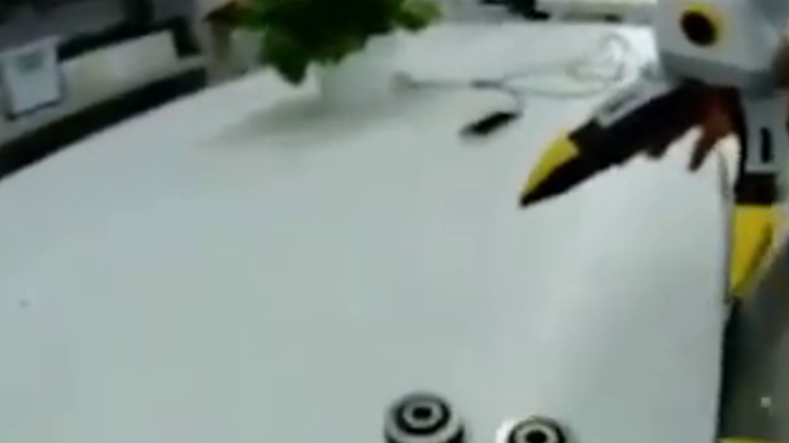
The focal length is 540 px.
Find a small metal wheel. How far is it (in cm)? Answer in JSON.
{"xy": [423, 424], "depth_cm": 26.9}
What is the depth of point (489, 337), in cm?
36.0
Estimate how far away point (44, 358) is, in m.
0.339
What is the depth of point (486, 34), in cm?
167.3
